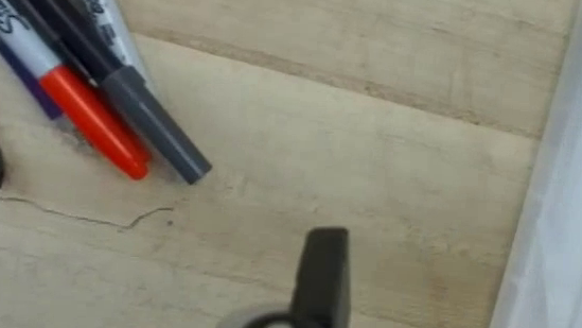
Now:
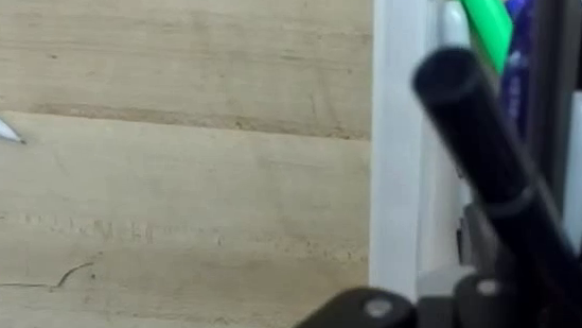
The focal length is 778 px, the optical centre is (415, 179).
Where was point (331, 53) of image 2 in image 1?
[481, 33]
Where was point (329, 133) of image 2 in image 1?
[458, 115]
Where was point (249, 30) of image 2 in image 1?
out of view
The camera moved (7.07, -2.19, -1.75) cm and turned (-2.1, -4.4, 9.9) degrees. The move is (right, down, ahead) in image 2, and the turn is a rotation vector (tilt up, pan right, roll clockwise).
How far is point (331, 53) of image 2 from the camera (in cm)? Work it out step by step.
In image 1: (481, 33)
Lens distortion: small
Without the rotation = (481, 33) rotated by (2.1, 4.4, -9.9) degrees = (513, -13)
Parallax in x = 513 - 331 = 182 px
Pixels from centre = 513 - 415 = 98 px
Depth = (focal length · move right - pixels from centre · move ahead) / parallax = (778 · 7.07 - 98 · (-1.75)) / 182 = (5500.46 - (-171.5)) / 182 = 5671.96 / 182 = 31.2 cm
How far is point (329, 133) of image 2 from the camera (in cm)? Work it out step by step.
In image 1: (458, 115)
Lens distortion: small
Without the rotation = (458, 115) rotated by (2.1, 4.4, -9.9) degrees = (504, 74)
Parallax in x = 504 - 329 = 175 px
Pixels from centre = 504 - 415 = 89 px
Depth = (focal length · move right - pixels from centre · move ahead) / parallax = (778 · 7.07 - 89 · (-1.75)) / 175 = (5500.46 - (-155.75)) / 175 = 5656.21 / 175 = 32.3 cm
